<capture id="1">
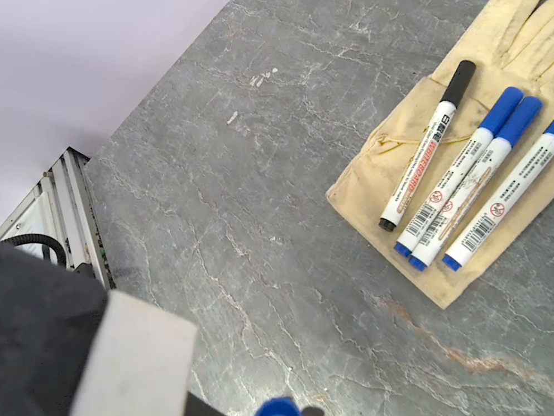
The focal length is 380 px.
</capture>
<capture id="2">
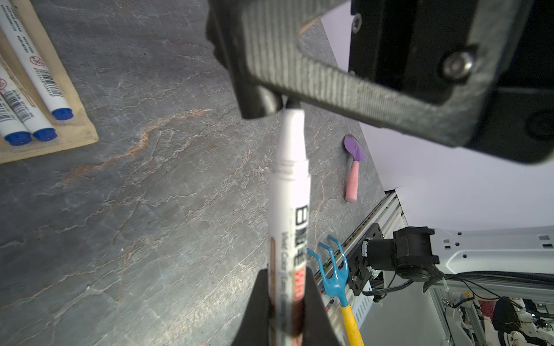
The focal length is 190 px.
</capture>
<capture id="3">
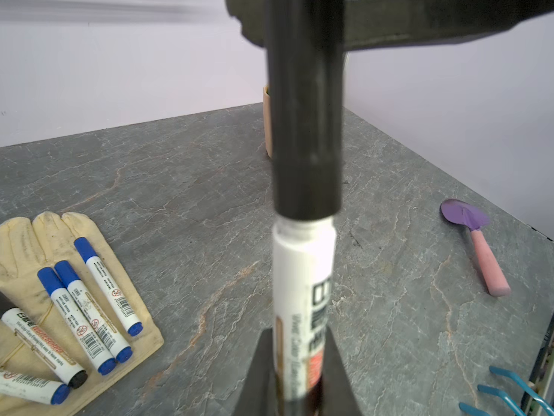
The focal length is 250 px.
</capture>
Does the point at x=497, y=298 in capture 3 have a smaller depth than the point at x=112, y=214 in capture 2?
no
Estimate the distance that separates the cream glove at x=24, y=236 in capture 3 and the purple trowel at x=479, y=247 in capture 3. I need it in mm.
~631 mm
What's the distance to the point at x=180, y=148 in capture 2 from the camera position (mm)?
~249 mm
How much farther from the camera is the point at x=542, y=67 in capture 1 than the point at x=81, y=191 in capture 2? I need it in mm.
103 mm
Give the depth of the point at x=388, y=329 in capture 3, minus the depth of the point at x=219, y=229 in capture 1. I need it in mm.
-85 mm
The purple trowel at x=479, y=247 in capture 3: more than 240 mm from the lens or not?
yes
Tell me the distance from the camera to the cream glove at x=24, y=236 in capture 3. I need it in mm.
~322 mm
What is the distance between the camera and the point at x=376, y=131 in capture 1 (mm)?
~334 mm
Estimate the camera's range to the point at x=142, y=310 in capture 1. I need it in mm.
~71 mm
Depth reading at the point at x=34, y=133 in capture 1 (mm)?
~567 mm
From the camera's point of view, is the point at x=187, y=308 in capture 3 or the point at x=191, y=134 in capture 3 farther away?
the point at x=191, y=134 in capture 3
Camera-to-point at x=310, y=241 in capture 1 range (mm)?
~337 mm
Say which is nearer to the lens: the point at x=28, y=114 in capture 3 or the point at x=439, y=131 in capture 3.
the point at x=28, y=114 in capture 3
